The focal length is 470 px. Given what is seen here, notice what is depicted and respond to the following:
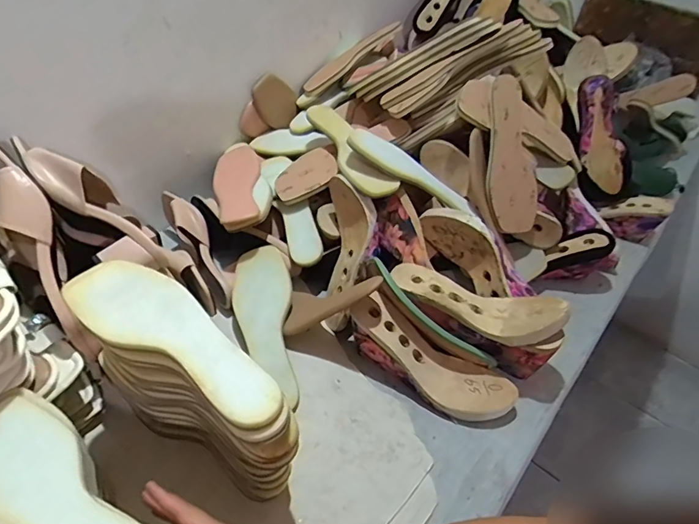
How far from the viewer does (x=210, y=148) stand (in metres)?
0.847

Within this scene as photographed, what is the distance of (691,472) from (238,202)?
1406 millimetres

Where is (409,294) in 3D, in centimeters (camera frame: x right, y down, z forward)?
(8.3, 4.5, 65.3)

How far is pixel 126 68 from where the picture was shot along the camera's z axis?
2.202 ft

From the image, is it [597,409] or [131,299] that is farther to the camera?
[597,409]

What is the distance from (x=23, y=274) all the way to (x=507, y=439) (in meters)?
0.630

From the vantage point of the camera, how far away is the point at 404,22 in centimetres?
109.6

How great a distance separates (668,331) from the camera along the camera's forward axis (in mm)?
1521

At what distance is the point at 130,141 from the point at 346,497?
0.589 m

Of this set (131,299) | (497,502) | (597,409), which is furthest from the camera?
(597,409)

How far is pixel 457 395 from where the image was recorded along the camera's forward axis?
2.088ft

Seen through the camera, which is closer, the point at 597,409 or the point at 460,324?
the point at 460,324

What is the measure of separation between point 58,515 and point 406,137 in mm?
675

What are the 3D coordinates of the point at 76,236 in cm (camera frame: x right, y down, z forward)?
(-35.6, -3.3, 61.4)

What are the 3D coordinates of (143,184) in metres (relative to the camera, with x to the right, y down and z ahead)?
(-0.333, -0.126, 0.764)

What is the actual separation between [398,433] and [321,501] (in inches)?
4.99

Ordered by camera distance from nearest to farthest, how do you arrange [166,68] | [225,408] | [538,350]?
[225,408] < [538,350] < [166,68]

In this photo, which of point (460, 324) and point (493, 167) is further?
point (493, 167)

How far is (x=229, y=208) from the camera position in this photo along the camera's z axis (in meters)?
0.743

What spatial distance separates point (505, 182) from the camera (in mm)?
734

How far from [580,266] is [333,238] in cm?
40.8

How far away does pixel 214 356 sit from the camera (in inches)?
16.07

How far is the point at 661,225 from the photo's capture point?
0.852m
